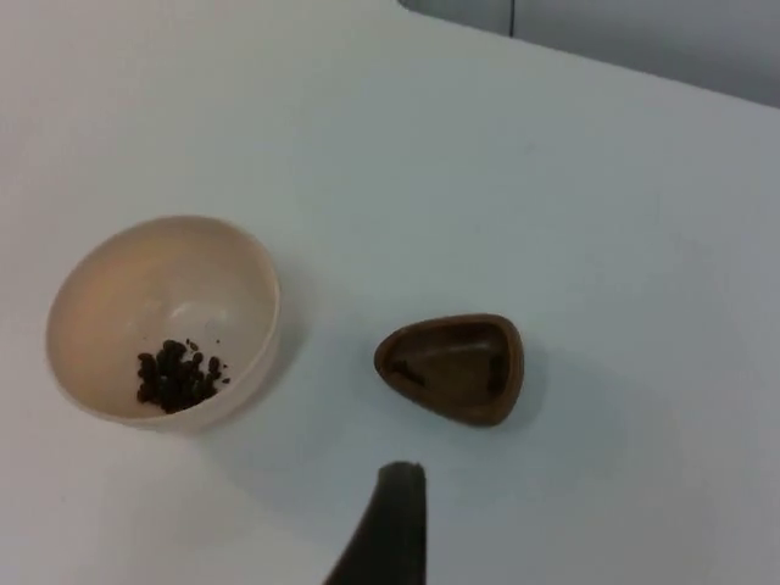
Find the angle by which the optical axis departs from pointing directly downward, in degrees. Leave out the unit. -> 33
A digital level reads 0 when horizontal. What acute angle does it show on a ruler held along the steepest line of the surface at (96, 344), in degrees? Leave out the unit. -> 69
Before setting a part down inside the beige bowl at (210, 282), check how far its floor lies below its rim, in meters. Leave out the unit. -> 0.067
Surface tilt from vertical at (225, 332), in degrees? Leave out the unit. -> 86
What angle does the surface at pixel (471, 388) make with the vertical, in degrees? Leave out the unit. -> 71
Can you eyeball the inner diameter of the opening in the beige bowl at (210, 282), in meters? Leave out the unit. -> 0.138
